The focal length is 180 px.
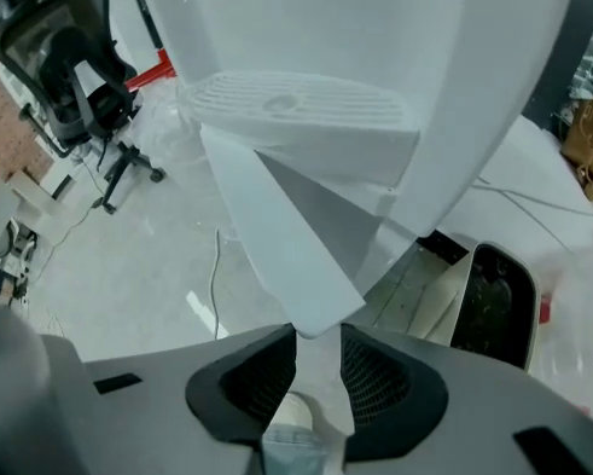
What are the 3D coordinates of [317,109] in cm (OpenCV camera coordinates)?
(0.8, -5.9, 7.3)

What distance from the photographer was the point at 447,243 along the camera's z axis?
1.313ft

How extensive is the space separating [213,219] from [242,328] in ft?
1.04

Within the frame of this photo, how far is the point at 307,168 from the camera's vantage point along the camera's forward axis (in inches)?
4.09

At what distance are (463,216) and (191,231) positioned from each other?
85.4cm

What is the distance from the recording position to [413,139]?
0.190ft

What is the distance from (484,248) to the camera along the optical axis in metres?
0.24

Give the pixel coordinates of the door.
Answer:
(279,222)

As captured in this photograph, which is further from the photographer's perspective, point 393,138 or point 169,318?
point 169,318

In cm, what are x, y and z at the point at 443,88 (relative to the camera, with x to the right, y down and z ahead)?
(4.5, -4.8, 3.7)

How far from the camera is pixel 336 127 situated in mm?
68

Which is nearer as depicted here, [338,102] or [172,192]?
[338,102]

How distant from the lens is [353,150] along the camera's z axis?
75 millimetres

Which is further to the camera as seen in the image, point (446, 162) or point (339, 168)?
point (339, 168)

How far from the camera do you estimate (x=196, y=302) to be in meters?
0.52

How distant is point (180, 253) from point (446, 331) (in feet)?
2.52

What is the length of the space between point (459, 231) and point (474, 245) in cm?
5.6

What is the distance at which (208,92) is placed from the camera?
0.383 ft
